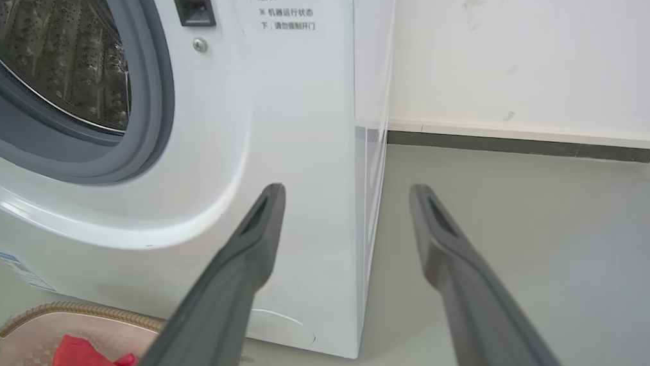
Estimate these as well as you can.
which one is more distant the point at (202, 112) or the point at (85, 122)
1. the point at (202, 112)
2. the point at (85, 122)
2.
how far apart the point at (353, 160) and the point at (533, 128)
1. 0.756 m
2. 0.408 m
1.
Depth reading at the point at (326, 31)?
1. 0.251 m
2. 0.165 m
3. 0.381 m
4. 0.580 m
2.
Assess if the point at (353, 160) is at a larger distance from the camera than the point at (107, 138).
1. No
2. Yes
1.
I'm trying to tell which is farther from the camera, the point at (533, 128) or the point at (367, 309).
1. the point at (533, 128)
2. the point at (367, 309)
1.
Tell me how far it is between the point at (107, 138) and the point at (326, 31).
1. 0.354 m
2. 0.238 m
1.
